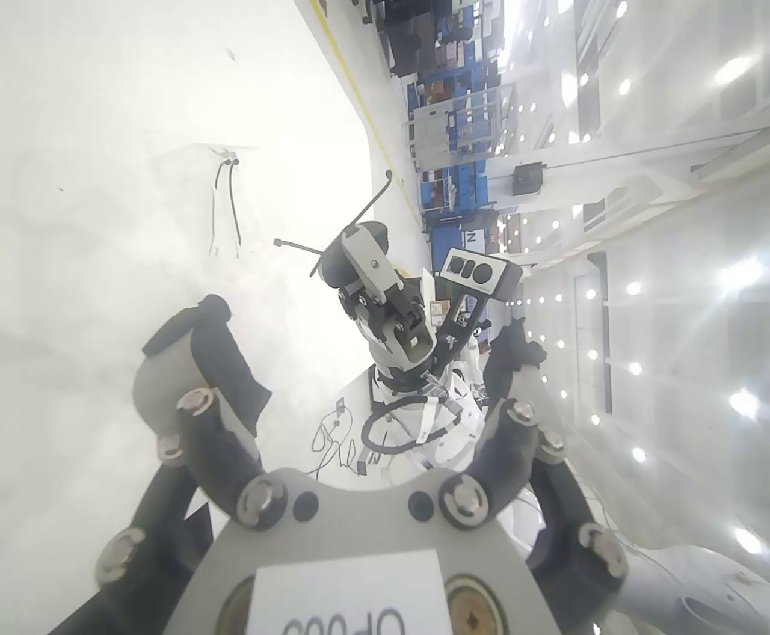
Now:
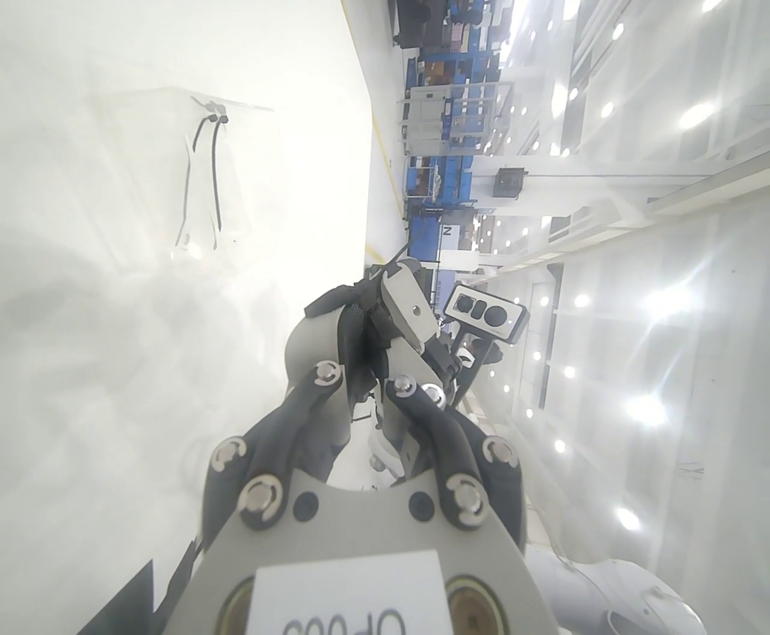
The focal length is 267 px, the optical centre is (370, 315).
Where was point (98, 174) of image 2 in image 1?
[154, 209]
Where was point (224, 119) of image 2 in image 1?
[236, 161]
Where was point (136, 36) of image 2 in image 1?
[172, 117]
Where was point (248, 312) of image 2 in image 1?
[269, 309]
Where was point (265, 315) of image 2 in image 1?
[285, 314]
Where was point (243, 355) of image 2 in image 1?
[269, 345]
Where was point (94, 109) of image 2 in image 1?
[149, 167]
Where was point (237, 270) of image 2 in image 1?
[257, 275]
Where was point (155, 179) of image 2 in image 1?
[190, 209]
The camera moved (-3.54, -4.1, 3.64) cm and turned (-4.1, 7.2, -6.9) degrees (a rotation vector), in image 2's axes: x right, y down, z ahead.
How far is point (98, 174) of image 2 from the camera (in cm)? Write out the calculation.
In image 1: (154, 209)
Lens distortion: small
With the camera's turn undone = (154, 209) rotated by (4.1, -7.2, 6.9) degrees = (100, 140)
Parallax in y = 140 - 174 = -34 px
Pixels from centre = 140 - 315 = -175 px
Depth = (focal length · move down - pixels from centre · move ahead) / parallax = (267 · (-4.1) - (-175) · 3.64) / (-34) = (-1094.7 - (-637)) / (-34) = -457.7 / (-34) = 13.5 cm
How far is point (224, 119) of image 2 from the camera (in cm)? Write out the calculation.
In image 1: (236, 161)
Lens distortion: small
With the camera's turn undone = (236, 161) rotated by (4.1, -7.2, 6.9) degrees = (207, 102)
Parallax in x = 207 - 224 = -17 px
Pixels from centre = 207 - 370 = -163 px
Depth = (focal length · move right - pixels from centre · move ahead) / parallax = (267 · (-3.54) - (-163) · 3.64) / (-17) = (-945.18 - (-593.32)) / (-17) = -351.86 / (-17) = 20.7 cm
